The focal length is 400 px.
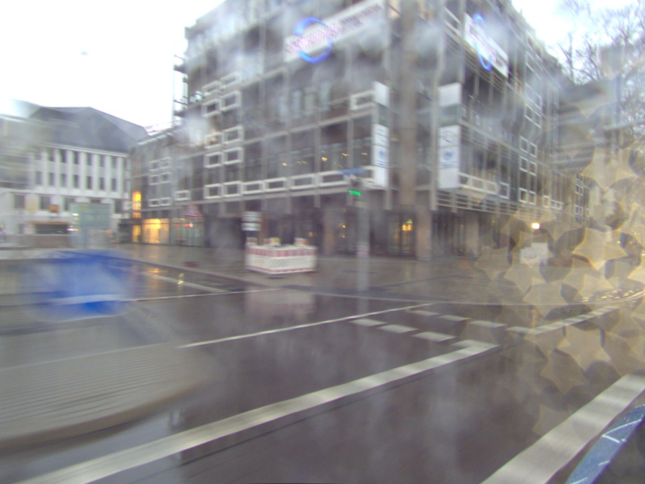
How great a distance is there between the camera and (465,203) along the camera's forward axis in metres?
24.0

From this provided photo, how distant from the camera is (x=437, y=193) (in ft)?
70.4

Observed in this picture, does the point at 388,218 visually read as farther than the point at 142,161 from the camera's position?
No

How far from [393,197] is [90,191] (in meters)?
50.6

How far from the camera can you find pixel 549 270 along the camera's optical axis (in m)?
19.2

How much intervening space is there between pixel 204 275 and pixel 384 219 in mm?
17994

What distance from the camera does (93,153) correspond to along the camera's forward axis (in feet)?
184

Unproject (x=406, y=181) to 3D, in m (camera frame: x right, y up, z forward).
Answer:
(4.52, 3.17, 22.07)

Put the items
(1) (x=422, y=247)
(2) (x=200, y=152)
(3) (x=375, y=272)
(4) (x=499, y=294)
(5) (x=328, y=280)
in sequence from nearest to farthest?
1. (4) (x=499, y=294)
2. (5) (x=328, y=280)
3. (3) (x=375, y=272)
4. (1) (x=422, y=247)
5. (2) (x=200, y=152)

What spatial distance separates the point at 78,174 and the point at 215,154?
3349cm

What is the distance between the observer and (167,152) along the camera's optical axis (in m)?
44.1

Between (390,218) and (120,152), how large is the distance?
44724 millimetres

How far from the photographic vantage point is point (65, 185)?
176ft

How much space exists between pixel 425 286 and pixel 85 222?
3361cm

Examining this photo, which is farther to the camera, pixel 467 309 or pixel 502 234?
pixel 502 234

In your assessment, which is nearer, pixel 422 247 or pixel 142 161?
pixel 422 247

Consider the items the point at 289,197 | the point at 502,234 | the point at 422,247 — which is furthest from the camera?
the point at 502,234

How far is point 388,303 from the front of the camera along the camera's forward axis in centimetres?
977

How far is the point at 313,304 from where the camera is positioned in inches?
633

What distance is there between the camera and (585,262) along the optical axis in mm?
24898

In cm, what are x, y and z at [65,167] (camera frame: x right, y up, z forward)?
(-3602, 996, 5351)

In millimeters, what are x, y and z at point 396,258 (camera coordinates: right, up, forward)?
(4474, -958, 24763)

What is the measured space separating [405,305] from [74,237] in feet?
126
